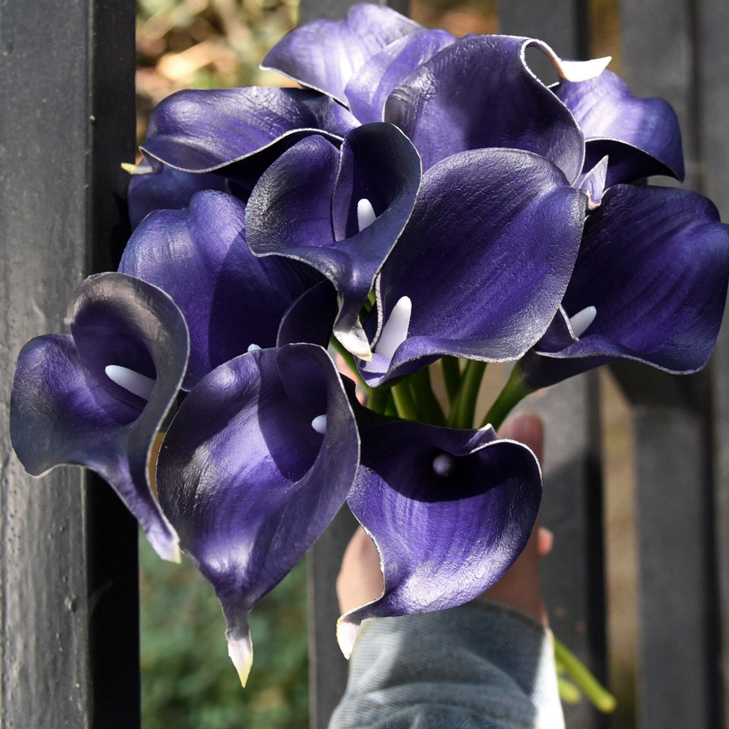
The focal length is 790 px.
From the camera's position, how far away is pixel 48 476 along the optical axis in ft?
1.01

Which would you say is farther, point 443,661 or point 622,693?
point 622,693

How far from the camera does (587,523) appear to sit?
2.26 feet

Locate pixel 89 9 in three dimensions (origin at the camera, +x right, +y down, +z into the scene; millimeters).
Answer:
(-111, -143, 316)

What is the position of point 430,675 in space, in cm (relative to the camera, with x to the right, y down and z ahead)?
(3, 16, 41)

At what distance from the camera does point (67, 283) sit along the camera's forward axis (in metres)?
0.31

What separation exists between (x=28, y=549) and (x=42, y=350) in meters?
0.09

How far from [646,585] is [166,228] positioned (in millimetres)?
725

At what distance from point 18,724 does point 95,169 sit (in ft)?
0.72

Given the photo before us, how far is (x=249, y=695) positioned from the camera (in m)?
1.59

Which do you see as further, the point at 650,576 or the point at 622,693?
the point at 622,693

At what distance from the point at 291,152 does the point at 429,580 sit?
0.15 m

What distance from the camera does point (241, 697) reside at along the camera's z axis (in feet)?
5.20

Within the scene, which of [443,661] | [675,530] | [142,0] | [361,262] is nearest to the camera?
[361,262]

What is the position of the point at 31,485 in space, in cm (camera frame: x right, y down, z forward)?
(-13, 5, 31)

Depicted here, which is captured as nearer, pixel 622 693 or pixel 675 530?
pixel 675 530

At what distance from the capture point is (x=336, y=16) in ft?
1.67

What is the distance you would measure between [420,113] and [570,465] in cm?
46

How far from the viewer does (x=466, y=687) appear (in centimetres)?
39

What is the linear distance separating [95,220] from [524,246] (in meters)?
0.17

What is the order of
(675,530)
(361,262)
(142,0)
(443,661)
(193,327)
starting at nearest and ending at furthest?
1. (361,262)
2. (193,327)
3. (443,661)
4. (675,530)
5. (142,0)

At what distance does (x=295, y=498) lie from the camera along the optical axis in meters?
0.22

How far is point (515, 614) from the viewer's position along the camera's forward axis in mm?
437
